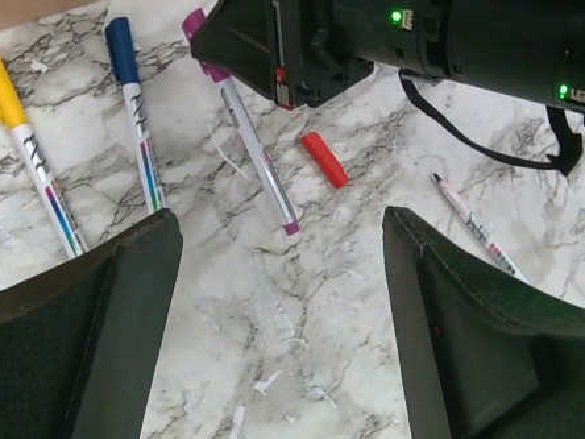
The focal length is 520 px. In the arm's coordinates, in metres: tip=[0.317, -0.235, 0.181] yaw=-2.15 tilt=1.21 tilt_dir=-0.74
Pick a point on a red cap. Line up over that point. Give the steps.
Red cap: pixel (324, 158)
Going straight down, the gripper lands at: (174, 266)
Gap right in the picture: about 0.091 m
Gap up in the picture: about 0.071 m
Picture right, in the arm's axes = (cos(yaw), sin(yaw)) = (cos(-2.15), sin(-2.15)) = (-0.547, -0.837)
Picture up, in the arm's axes = (-sin(yaw), cos(yaw)) = (0.837, -0.547)
Move = gap right * picture right + gap up * picture up = 0.091 * (-0.547, -0.837) + 0.071 * (0.837, -0.547) = (0.010, -0.115) m
Target = tip + move = (0.317, -0.235) + (0.010, -0.115) = (0.327, -0.350) m
Distance to move = sqrt(0.010^2 + (-0.115)^2) = 0.115 m
Lined up before moving (within 0.02 m)? 0.115 >= 0.02, so no
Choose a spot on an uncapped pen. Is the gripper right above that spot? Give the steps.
Uncapped pen: pixel (471, 224)
Going straight down, the gripper lands at: (174, 266)
Gap right in the picture: about 0.218 m
Gap up in the picture: about 0.037 m
Picture right, in the arm's axes = (cos(yaw), sin(yaw)) = (cos(-2.15), sin(-2.15)) = (-0.547, -0.837)
Picture up, in the arm's axes = (-sin(yaw), cos(yaw)) = (0.837, -0.547)
Move = gap right * picture right + gap up * picture up = 0.218 * (-0.547, -0.837) + 0.037 * (0.837, -0.547) = (-0.088, -0.203) m
Target = tip + move = (0.317, -0.235) + (-0.088, -0.203) = (0.229, -0.438) m
Distance to move = sqrt((-0.088)^2 + (-0.203)^2) = 0.221 m
Lined up (within 0.02 m)? 0.221 >= 0.02, so no
